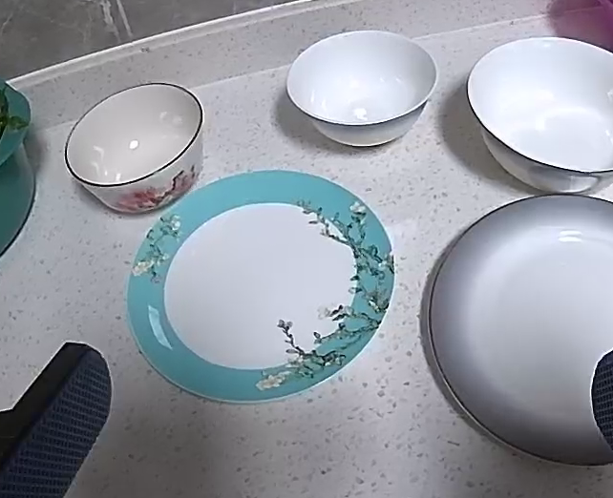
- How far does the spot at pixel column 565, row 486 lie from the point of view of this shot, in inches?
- Approximately 12.0 inches.
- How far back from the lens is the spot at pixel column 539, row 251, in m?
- Approximately 0.398 meters.
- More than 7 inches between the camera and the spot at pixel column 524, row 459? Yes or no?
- Yes.
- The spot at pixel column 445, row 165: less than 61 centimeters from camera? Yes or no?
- Yes.
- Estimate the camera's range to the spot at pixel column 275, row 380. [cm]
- Approximately 36.3 centimeters.
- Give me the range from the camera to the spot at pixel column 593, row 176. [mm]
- Approximately 382 millimeters.
